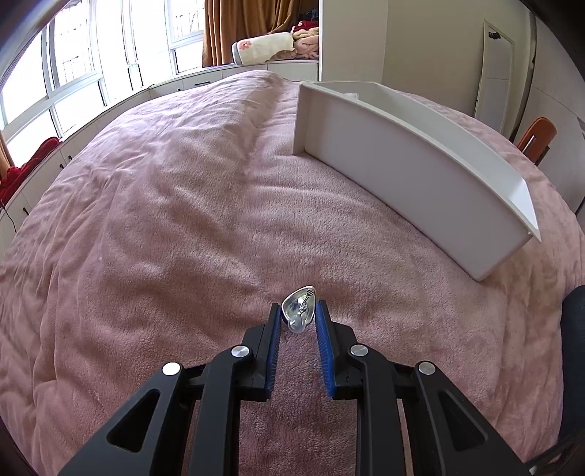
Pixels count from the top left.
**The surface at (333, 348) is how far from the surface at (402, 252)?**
0.151 m

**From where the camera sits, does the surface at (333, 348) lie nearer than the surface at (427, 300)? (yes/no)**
yes

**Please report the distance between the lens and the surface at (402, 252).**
0.199 m

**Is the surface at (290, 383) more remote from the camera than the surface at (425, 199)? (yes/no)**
no

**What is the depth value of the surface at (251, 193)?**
0.237 m

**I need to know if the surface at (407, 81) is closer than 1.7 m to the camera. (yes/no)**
yes

